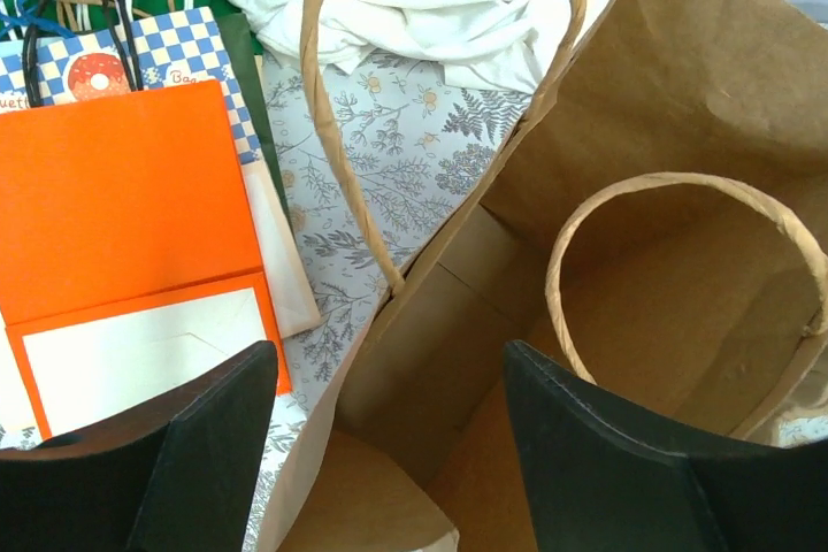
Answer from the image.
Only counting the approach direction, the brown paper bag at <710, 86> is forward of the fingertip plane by twelve centimetres.
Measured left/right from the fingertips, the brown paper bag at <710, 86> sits fourteen centimetres to the right.
